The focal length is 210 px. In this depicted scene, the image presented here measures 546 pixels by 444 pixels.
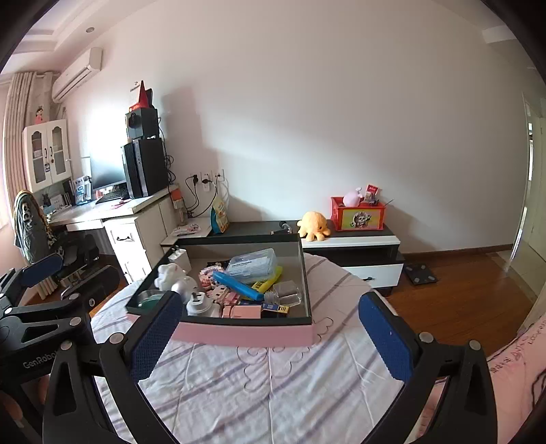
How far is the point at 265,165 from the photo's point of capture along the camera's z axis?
1329mm

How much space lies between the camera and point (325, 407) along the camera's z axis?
16.4cm

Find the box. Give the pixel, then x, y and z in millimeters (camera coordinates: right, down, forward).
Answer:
(246,333), at (-29, 126, 245)

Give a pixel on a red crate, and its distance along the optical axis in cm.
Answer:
[358, 213], 119.4 cm

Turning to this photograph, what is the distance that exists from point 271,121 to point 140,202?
93.5cm

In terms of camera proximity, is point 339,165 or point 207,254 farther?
point 339,165

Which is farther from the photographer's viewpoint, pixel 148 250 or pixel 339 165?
pixel 339 165

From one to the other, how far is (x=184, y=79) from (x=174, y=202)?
0.907 meters

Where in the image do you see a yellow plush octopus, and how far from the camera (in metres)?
[312, 224], 1.168 metres

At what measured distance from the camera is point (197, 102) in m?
1.176

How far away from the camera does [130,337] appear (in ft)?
0.221

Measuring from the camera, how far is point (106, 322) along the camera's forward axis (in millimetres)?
277

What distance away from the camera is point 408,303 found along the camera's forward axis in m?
1.094

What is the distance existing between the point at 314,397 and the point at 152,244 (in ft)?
3.960

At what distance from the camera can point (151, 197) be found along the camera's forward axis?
110.7cm

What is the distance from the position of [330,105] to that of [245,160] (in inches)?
26.59

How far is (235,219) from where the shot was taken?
1.503 metres

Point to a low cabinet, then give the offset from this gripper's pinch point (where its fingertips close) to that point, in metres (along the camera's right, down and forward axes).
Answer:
(351, 239), offset (0.472, -0.005, 1.017)

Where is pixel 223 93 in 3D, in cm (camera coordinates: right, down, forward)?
(-30.4, -93.1, 114.5)

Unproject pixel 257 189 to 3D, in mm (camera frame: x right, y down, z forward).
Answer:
(-77, -301, 1400)

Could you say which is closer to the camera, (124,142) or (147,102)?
(147,102)
